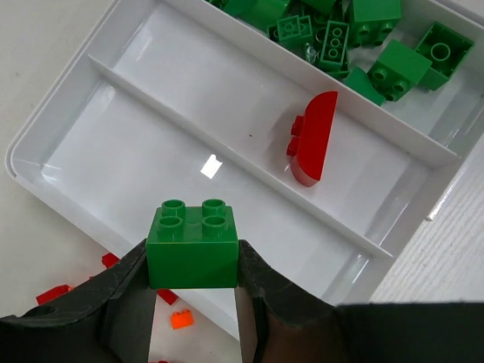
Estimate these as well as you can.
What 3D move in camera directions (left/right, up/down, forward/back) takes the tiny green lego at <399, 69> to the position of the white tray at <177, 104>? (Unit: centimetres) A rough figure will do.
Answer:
16 centimeters left, 1 centimeter down, 4 centimeters forward
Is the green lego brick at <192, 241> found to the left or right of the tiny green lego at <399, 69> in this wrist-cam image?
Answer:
Left
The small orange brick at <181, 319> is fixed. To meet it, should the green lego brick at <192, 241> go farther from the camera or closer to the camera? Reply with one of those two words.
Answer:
Farther
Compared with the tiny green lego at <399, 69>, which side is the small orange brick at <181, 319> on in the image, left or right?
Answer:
Left
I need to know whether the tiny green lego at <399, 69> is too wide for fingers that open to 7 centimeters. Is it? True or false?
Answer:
False
